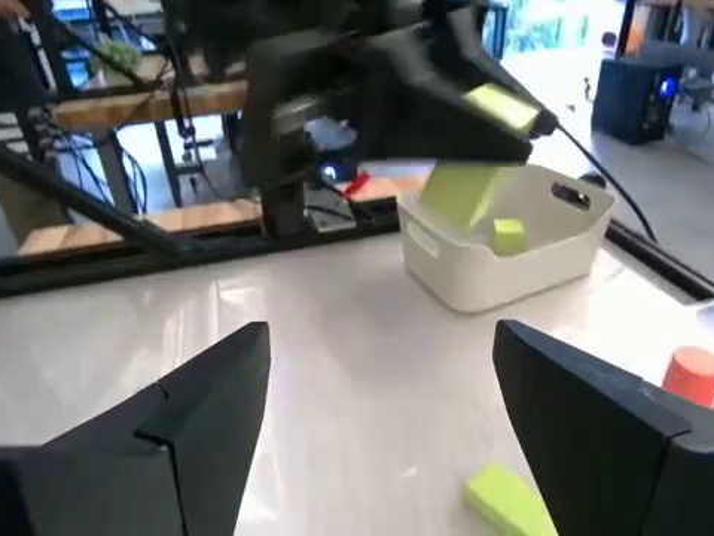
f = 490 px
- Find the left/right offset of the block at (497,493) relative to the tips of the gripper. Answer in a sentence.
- The lateral shift required before the jaws line up with the block at (497,493) is 8.0 centimeters right.
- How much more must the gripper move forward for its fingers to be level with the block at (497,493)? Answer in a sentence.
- Along where the gripper points, the separation between its tips and the block at (497,493) is 13.0 centimeters.
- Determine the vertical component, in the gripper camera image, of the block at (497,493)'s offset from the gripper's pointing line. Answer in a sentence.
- On the wrist cam picture, the block at (497,493) is away from where the fingers aim, vertically, by 17.9 centimeters down.
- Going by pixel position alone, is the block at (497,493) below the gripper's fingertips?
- Yes.
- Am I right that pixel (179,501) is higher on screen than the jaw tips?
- No.
